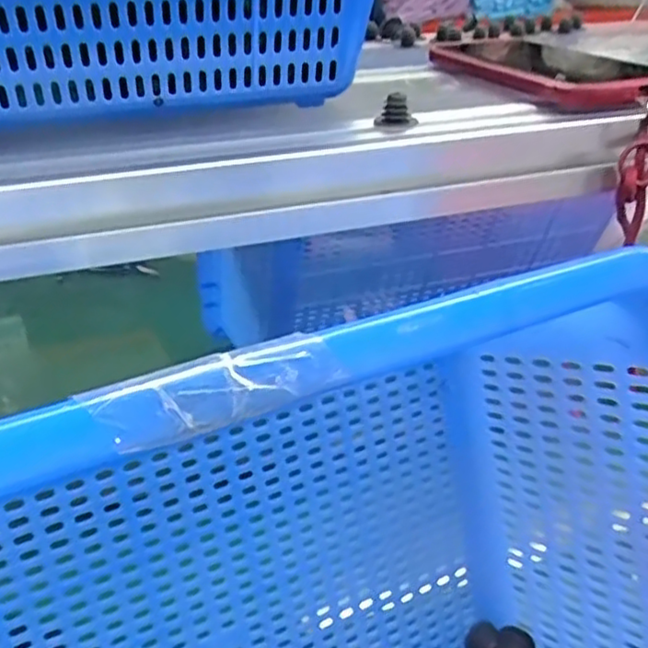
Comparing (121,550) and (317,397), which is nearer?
(121,550)

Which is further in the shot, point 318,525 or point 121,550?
point 318,525

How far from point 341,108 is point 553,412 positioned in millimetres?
192

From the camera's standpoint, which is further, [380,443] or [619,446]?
[380,443]

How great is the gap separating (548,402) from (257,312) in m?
0.341

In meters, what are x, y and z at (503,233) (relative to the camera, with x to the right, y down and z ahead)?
(0.150, -0.076, 0.573)

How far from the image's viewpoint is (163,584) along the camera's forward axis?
30.5cm

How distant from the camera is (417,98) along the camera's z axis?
16.26 inches

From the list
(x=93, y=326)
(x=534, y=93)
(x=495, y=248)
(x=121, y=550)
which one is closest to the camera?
(x=121, y=550)

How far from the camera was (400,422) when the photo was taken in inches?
13.73

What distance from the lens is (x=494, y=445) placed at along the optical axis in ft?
1.178

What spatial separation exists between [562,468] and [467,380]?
0.206 feet

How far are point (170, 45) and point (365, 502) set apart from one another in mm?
237

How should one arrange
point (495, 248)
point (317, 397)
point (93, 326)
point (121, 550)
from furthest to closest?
1. point (93, 326)
2. point (495, 248)
3. point (317, 397)
4. point (121, 550)

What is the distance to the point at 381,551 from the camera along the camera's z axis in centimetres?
35.4

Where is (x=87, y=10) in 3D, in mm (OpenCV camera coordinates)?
(-99, -131, 286)

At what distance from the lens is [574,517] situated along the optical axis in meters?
0.333

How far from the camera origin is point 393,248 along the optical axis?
55.5cm

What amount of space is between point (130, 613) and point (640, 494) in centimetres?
23.1

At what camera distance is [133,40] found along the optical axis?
301 millimetres

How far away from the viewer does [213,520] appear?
0.312 meters

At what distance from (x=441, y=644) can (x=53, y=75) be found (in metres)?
0.348

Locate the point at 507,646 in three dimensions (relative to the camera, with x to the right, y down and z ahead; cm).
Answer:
(10.1, 17.7, 37.5)
